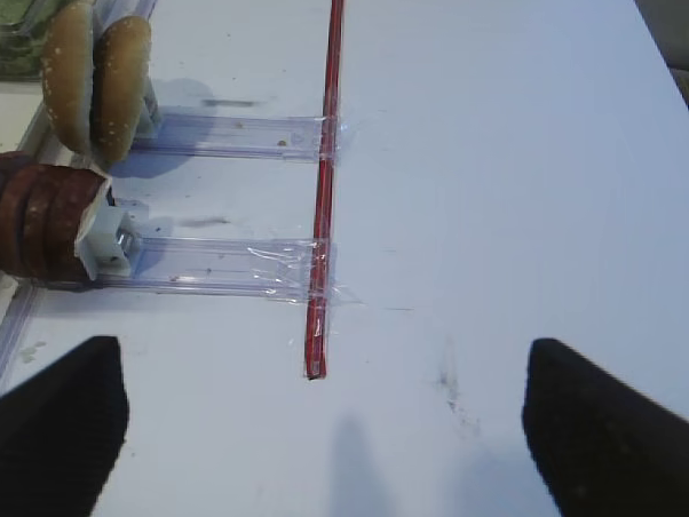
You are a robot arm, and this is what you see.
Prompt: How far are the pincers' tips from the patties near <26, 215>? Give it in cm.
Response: The gap is 22.5 cm.

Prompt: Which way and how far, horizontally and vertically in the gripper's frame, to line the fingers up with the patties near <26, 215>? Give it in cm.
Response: It's 14.9 cm left and 2.5 cm down.

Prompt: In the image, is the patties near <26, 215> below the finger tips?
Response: No.

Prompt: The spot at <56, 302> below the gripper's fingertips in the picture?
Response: No.

